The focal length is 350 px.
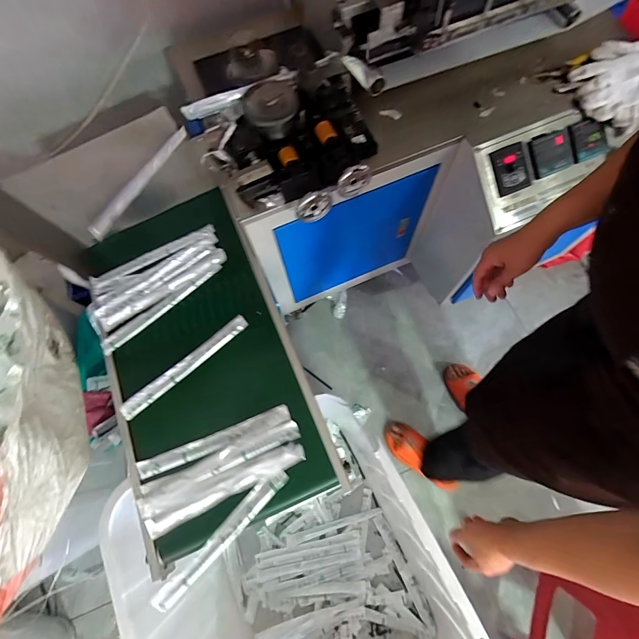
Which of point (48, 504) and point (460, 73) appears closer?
point (48, 504)

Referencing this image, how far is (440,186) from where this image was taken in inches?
30.05

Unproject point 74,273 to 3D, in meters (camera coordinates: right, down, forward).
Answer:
(-0.522, -0.097, 0.735)

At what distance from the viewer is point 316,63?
0.578 meters

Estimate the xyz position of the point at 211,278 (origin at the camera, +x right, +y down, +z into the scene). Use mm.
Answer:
(-222, -85, 709)

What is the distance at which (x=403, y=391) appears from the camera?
1076 millimetres

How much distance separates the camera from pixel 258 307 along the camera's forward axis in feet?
2.251

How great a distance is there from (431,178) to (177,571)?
2.856ft

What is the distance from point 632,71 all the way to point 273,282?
80.3cm

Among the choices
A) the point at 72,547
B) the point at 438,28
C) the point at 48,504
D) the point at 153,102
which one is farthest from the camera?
the point at 153,102

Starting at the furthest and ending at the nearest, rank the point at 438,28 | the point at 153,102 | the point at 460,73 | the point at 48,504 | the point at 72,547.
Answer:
the point at 153,102
the point at 72,547
the point at 460,73
the point at 438,28
the point at 48,504

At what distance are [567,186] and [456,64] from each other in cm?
31.1

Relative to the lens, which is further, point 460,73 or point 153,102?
point 153,102

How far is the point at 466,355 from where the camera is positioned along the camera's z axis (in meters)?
1.098

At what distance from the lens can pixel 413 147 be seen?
0.626 metres

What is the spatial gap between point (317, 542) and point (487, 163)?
98.4 cm

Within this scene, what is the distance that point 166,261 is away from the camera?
2.392 ft

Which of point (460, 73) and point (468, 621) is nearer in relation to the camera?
point (468, 621)

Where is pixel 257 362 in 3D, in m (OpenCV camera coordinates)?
(-0.118, 0.082, 0.653)

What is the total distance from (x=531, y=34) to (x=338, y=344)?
0.853 m

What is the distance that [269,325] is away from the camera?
0.678 m

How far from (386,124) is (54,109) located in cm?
90.7

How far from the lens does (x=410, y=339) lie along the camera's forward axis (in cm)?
112.3
